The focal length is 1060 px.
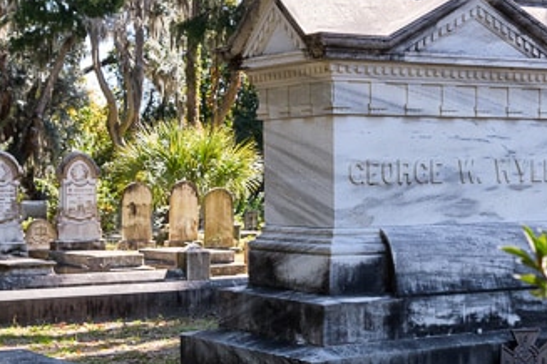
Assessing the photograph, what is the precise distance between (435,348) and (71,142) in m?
30.5

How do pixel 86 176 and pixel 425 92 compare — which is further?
pixel 86 176

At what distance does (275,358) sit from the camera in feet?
21.6

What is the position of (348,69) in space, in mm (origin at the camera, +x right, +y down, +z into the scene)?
(496, -743, 6920)

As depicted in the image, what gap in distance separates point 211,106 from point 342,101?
29039 mm

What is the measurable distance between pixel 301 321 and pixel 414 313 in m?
0.74

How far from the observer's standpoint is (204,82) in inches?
1479

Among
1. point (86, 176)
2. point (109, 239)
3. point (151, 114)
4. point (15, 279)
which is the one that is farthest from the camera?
point (151, 114)

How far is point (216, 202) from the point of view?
18975 millimetres

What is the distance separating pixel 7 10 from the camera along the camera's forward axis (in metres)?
30.4

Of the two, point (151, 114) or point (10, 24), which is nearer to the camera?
point (10, 24)

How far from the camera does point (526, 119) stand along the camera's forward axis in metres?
7.66

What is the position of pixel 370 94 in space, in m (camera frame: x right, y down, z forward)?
(0.65, -0.59, 7.03)

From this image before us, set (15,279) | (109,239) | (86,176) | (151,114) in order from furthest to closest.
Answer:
(151,114) → (109,239) → (86,176) → (15,279)

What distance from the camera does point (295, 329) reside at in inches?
269

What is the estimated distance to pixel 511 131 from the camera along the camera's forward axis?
761cm

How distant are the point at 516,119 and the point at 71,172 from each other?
11640 mm

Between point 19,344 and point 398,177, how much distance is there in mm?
4018

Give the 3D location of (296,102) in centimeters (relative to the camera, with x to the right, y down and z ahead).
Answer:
(16, -55, 731)

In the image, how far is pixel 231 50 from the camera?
800cm

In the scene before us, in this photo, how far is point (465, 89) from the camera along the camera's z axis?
7.39 m

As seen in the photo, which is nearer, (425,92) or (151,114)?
(425,92)

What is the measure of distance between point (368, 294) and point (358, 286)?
84 mm
